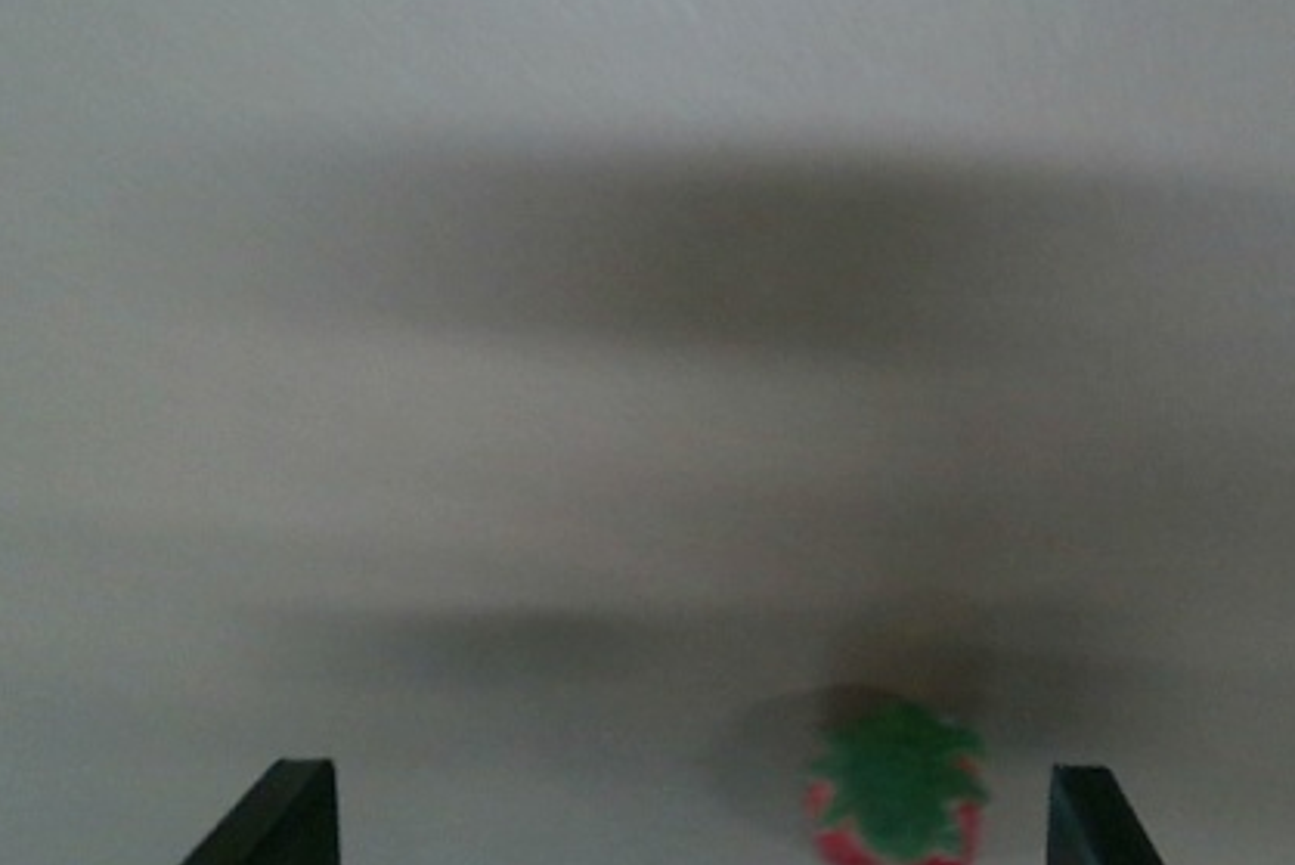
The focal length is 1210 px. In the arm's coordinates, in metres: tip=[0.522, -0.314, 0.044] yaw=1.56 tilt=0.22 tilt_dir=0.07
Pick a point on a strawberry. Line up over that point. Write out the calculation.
Strawberry: pixel (896, 795)
Where the gripper would land: (706, 619)
Gap right in the image ≈ 0.032 m
Gap up in the image ≈ -0.031 m
Image right, in the arm's axes = (cos(yaw), sin(yaw)) = (cos(1.56), sin(1.56)) = (0.011, 1.000)
Image up, in the arm's axes = (-sin(yaw), cos(yaw)) = (-1.000, 0.011)
Move = gap right × image right + gap up × image up = 0.032 × (0.011, 1.000) + (-0.031) × (-1.000, 0.011) = (0.031, 0.032) m
Target = tip + move = (0.522, -0.314) + (0.031, 0.032) = (0.553, -0.282) m
Distance to move = √(0.031² + 0.032²) = 0.045 m
Lined up before moving (within 0.02 m)? 0.045 ≥ 0.02, so no
